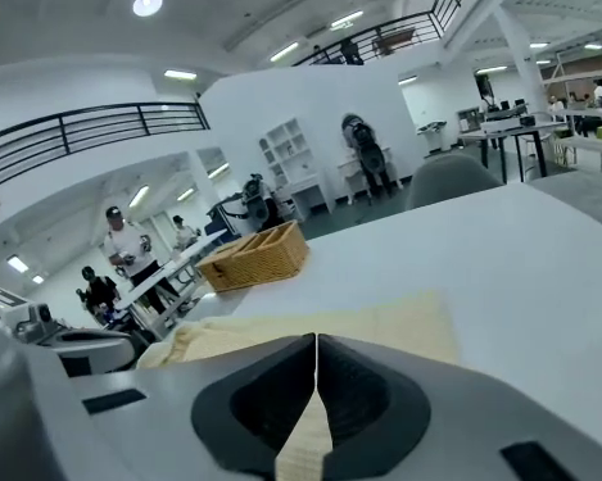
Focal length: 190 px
- Estimate the distance between the camera and pixel (324, 94).
- 2.98 metres
- Please tell me the depth of pixel (188, 92) as seen from the camera.
- 4.96 metres
- Out of pixel (294, 305) and pixel (469, 125), which one is the farther away?
- pixel (469, 125)
- Compute the depth of pixel (443, 119) in camera coordinates.
- 4.02 metres
- Is it more than 4 metres from the camera to pixel (394, 92)? True or false?
- false
- what is distance of pixel (221, 336) to the camera
- 0.28 metres
- Pixel (324, 94) is how far from pixel (469, 125)?
- 4.35 metres
